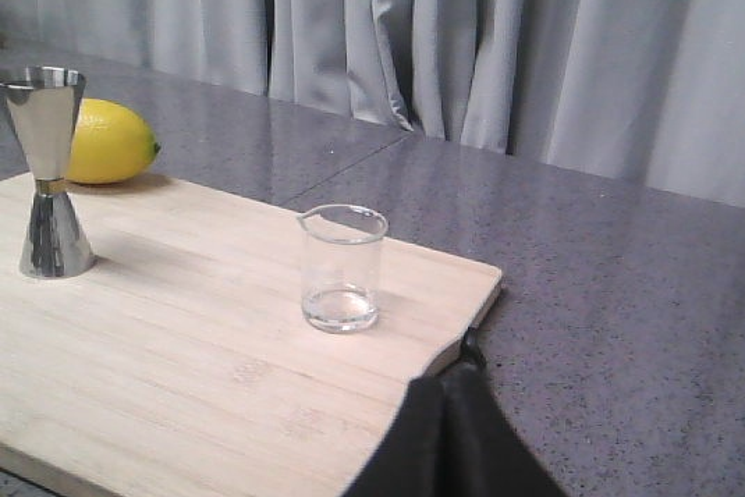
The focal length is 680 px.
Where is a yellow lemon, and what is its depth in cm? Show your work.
Location: (113, 145)
Endpoints: (108, 182), (123, 106)
Size in the image = sqrt((123 - 108)**2 + (182 - 106)**2) = 77 px
True size ~ 5.8 cm
Depth = focal length * true size / size in the image = 680 * 5.8 / 77 = 51.2 cm
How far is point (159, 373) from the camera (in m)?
0.33
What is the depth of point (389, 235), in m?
0.55
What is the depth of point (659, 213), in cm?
67.7
